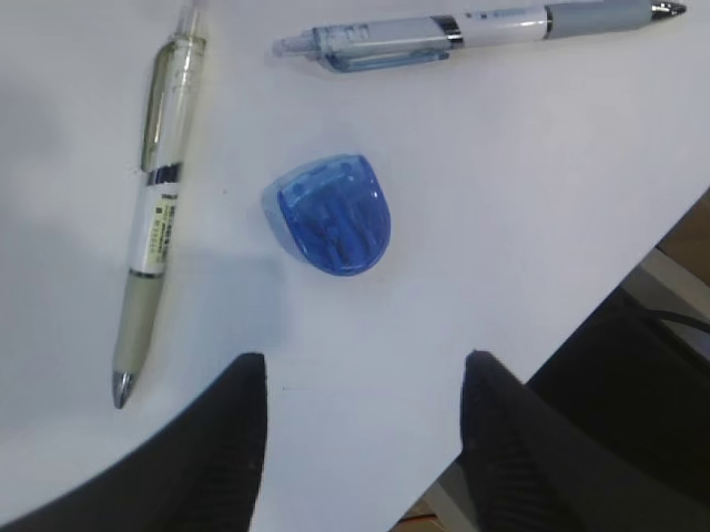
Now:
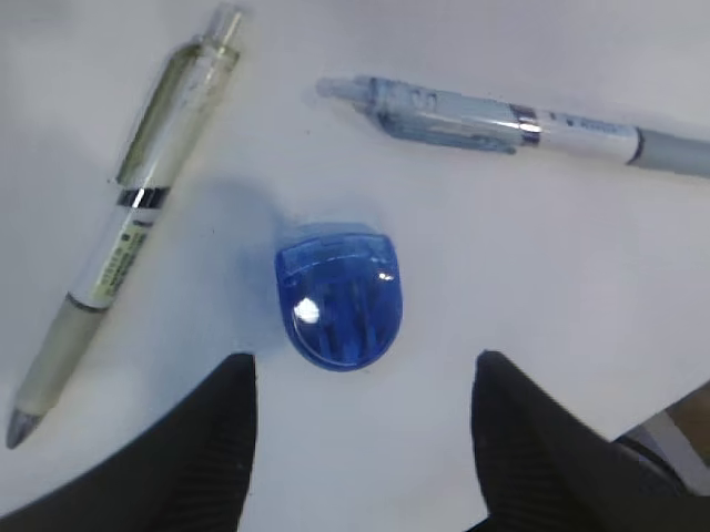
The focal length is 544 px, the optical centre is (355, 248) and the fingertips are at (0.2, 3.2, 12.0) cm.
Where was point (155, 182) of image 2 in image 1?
[170, 160]
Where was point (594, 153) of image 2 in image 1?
[512, 40]
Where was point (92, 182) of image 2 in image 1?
[124, 175]
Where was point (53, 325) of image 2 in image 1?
[125, 296]
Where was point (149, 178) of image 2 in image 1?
[164, 158]
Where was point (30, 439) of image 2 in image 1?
[132, 397]
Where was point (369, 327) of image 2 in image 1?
[367, 231]
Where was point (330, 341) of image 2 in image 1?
[337, 251]
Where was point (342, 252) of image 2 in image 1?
[328, 176]
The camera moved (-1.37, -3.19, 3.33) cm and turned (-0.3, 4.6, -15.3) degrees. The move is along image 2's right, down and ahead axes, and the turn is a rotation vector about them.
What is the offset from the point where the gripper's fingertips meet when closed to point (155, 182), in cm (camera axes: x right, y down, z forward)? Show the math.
Match in image 1: (170, 160)
Lens distortion: small
Corrected for the turn = (170, 160) rotated by (0.3, -4.6, 15.3) degrees = (152, 101)
Parallax in y = 101 - 182 = -81 px
Pixels from centre = 101 - 248 = -147 px
Depth = (focal length × move down - pixels from centre × move ahead) / parallax = (544 × (-3.19) - (-147) × 3.33) / (-81) = (-1735.36 - (-489.51)) / (-81) = -1245.85 / (-81) = 15.4 cm
Right of the camera = (x - centre x) × depth / focal length = (155 - 355) × 15.4 / 544 = -5.7 cm
Down from the camera = (y - centre y) × depth / focal length = (182 - 248) × 15.4 / 544 = -1.9 cm
Offset = (right, down, depth) - fingertips = (-5.7, -1.9, 15.4) - (0.2, 3.2, 12.0) = (-5.9, -5.1, 3.4) cm
If I closed now, would that point be between the fingertips? no
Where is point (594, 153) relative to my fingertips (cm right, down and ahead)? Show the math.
Match in image 1: (512, 40)
Lens distortion: small
Corrected for the turn = (512, 40) rotated by (0.3, -4.6, 15.3) degrees = (515, 84)
Parallax in x = 515 - 594 = -79 px
Pixels from centre = 515 - 355 = 160 px
Depth = (focal length × move right - pixels from centre × move ahead) / parallax = (544 × (-1.37) - 160 × 3.33) / (-79) = (-745.28 - 532.8) / (-79) = -1278.08 / (-79) = 16.2 cm
Right of the camera = (x - centre x) × depth / focal length = (594 - 355) × 16.2 / 544 = 7.1 cm
Down from the camera = (y - centre y) × depth / focal length = (153 - 248) × 16.2 / 544 = -2.8 cm
Offset = (right, down, depth) - fingertips = (7.1, -2.8, 16.2) - (0.2, 3.2, 12.0) = (6.9, -6.0, 4.2) cm
If I closed now, would that point be between the fingertips? no
